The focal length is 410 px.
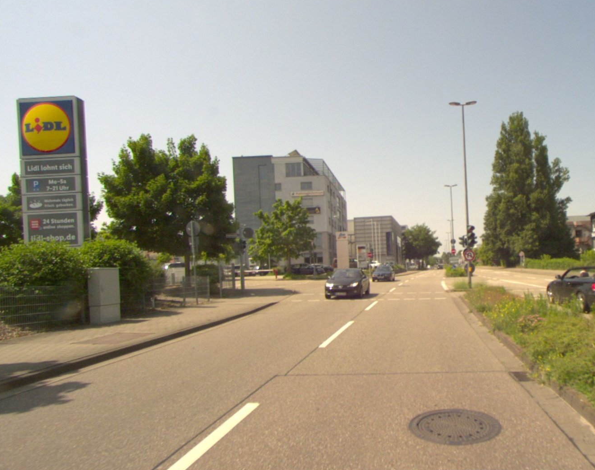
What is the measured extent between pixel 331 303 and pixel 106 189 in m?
13.3

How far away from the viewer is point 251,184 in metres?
74.5

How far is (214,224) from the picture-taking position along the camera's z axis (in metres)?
23.5

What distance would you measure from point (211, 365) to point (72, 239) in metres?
11.4

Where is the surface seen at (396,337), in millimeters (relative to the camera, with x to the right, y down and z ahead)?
(2271, 2319, 8875)

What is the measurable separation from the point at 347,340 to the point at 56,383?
16.1ft

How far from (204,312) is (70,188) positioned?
6.46 metres

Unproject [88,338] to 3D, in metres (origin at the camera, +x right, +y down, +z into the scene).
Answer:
(-4.46, 2.41, 10.76)

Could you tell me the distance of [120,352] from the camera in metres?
9.13

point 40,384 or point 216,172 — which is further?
point 216,172

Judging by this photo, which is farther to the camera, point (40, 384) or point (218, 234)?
point (218, 234)

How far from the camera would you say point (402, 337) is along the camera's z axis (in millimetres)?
8868

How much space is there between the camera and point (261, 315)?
14578 millimetres

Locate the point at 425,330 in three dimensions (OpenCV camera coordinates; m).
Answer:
(3.13, 2.33, 9.41)

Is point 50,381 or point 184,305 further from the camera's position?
point 184,305

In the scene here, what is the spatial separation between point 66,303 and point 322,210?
2372 inches

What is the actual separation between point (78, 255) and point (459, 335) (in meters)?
11.0

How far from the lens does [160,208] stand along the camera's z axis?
22046 millimetres

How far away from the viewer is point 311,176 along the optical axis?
236 feet

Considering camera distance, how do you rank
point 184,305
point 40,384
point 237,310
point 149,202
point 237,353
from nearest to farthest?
point 40,384 → point 237,353 → point 237,310 → point 184,305 → point 149,202

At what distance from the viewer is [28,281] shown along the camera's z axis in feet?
38.0

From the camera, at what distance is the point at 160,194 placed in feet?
74.3

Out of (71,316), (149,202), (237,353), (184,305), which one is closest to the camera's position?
(237,353)
